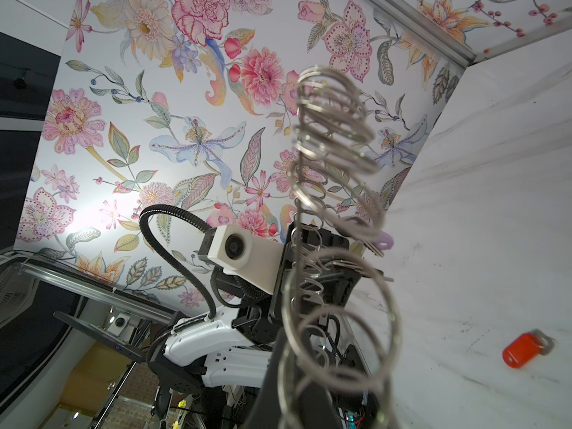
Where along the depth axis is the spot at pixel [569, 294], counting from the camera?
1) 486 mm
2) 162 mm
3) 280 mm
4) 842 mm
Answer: 3) 280 mm
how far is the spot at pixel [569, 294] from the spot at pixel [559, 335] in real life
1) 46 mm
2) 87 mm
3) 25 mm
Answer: 1) 46 mm
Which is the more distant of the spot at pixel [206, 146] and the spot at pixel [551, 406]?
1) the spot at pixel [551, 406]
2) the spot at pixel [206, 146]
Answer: 2) the spot at pixel [206, 146]
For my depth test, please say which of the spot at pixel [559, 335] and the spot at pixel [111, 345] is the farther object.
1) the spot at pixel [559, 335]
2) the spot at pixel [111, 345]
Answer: 2) the spot at pixel [111, 345]
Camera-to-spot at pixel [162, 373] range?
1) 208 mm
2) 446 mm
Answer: 2) 446 mm
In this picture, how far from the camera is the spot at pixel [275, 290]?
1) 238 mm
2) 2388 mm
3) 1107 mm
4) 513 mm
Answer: 1) 238 mm
